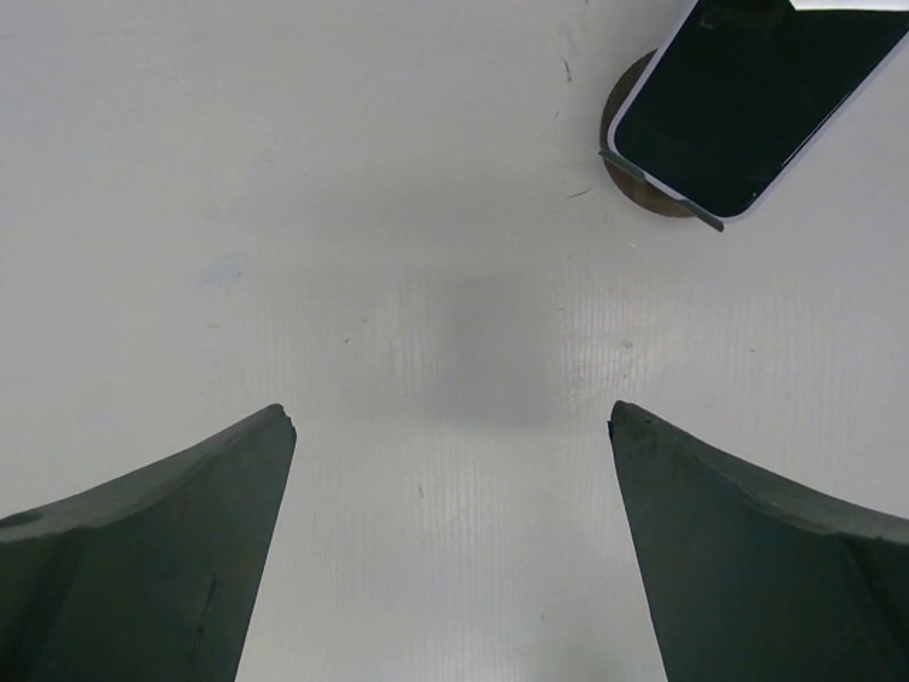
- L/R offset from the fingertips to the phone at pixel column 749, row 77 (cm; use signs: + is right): 12
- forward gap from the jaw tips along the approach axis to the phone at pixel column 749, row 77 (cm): 15
